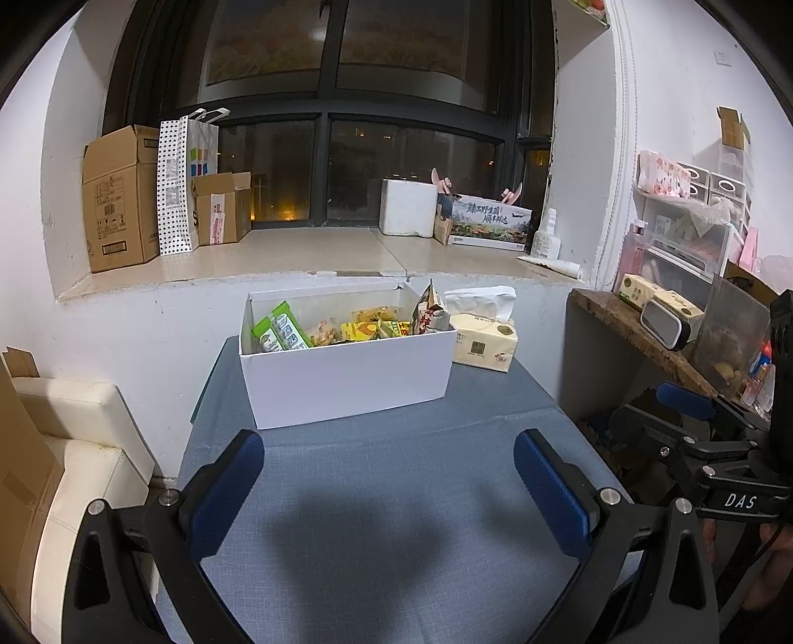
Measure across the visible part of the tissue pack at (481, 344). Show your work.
Physical size ≈ 9.0 cm
Opposite edges: (477, 366), (486, 318)
Size in the image = √((486 - 477)² + (366 - 318)²) = 49 px
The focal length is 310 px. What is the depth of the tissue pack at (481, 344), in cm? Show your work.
Depth = focal length · physical size / size in the image = 310 · 9.0 / 49 = 56.9 cm
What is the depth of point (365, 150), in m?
0.923
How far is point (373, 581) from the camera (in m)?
0.220
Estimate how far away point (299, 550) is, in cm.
23.9
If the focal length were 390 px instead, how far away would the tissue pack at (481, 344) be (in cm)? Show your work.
Depth = focal length · physical size / size in the image = 390 · 9.0 / 49 = 71.6 cm
